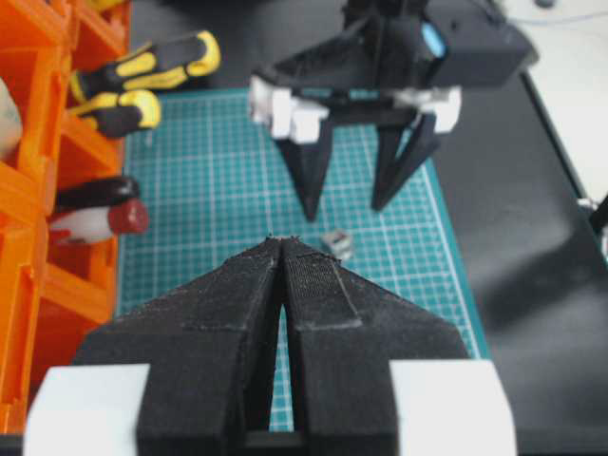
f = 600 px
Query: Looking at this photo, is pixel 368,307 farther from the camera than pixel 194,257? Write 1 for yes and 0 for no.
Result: 0
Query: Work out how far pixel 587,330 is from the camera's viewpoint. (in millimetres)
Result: 483 mm
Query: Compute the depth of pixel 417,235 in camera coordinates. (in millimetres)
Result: 530 mm
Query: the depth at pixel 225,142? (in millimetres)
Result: 590 mm
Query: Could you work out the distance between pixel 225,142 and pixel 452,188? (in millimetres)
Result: 221 mm
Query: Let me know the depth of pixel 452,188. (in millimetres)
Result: 560 mm
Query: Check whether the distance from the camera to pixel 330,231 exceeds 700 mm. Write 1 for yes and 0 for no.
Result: 0
